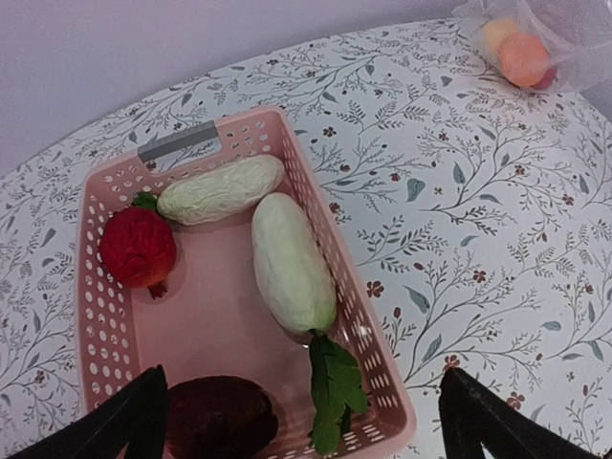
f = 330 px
On which side should I place a label so it stays clear of the grey handle seen at (x=203, y=133), left or right?
A. left
B. right
=> B. right
Turn this photo upside down. Is the gripper then to the right or left of the red fruit seen at (x=137, y=244)?
A. left
B. right
=> A. left
